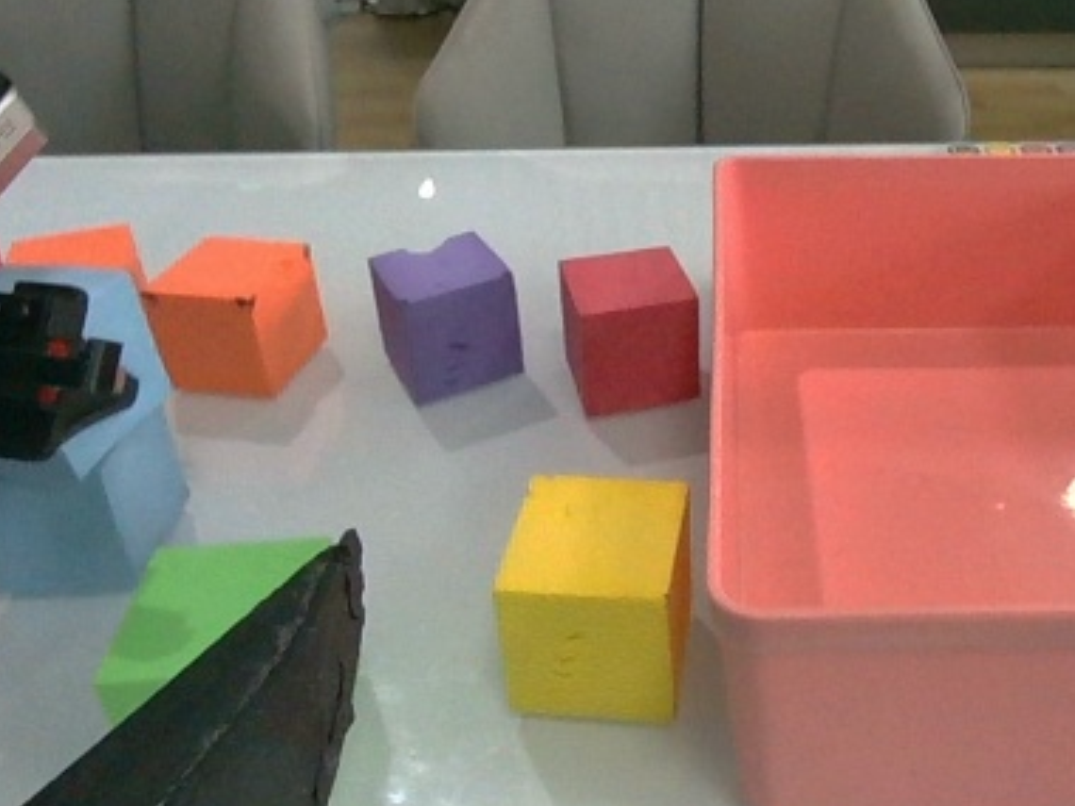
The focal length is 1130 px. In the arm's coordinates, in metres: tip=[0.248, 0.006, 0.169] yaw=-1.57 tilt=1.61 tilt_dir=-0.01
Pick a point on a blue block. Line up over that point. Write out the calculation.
Blue block: pixel (52, 535)
Where the gripper would land: below the picture
Error right in the picture: about -0.269 m
Error up in the picture: about 0.274 m
Picture right, in the arm's axes = (cos(yaw), sin(yaw)) = (cos(-1.57), sin(-1.57)) = (0.001, -1.000)
Picture up, in the arm's axes = (-sin(yaw), cos(yaw)) = (1.000, 0.001)
Move = error right * picture right + error up * picture up = -0.269 * (0.001, -1.000) + 0.274 * (1.000, 0.001) = (0.274, 0.269) m
New position = tip + move = (0.248, 0.006) + (0.274, 0.269) = (0.522, 0.275) m
Length of the move = sqrt(0.274^2 + 0.269^2) = 0.384 m
Lined up before the move (within 0.02 m)? 0.384 >= 0.02, so no
